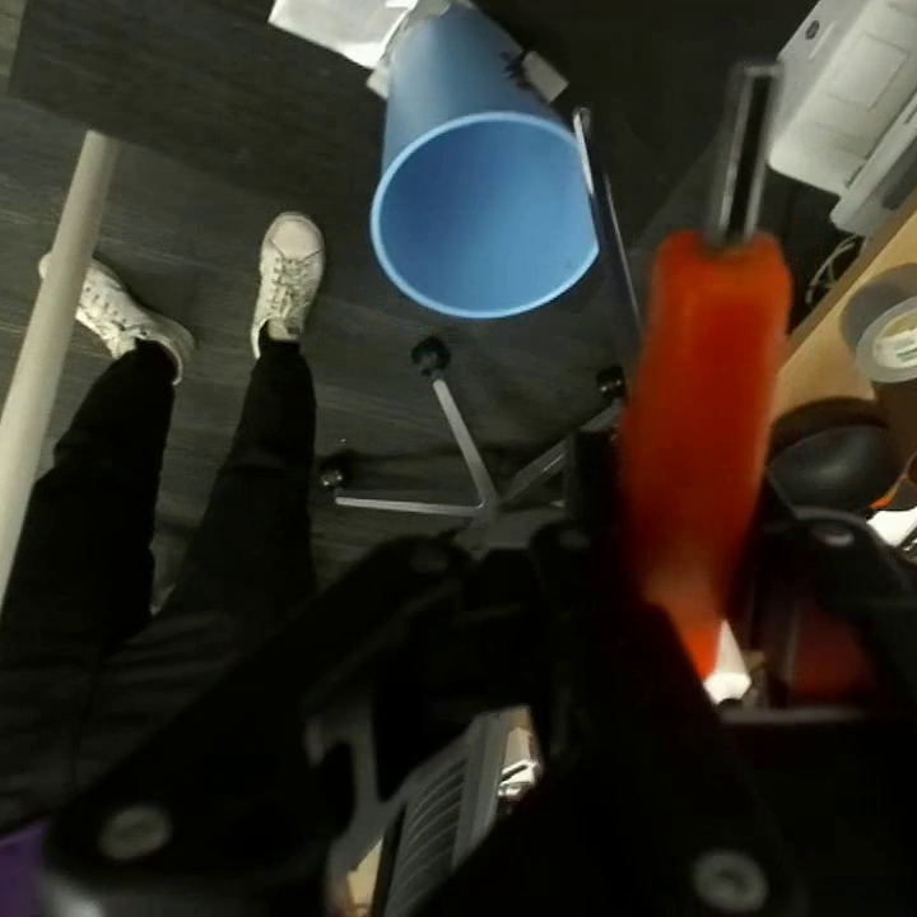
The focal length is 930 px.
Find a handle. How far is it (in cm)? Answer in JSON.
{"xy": [706, 406], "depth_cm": 12.5}
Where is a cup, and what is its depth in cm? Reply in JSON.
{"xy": [484, 210], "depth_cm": 40.9}
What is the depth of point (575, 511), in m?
0.137
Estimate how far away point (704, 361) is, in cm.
12.2
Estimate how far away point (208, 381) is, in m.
1.816
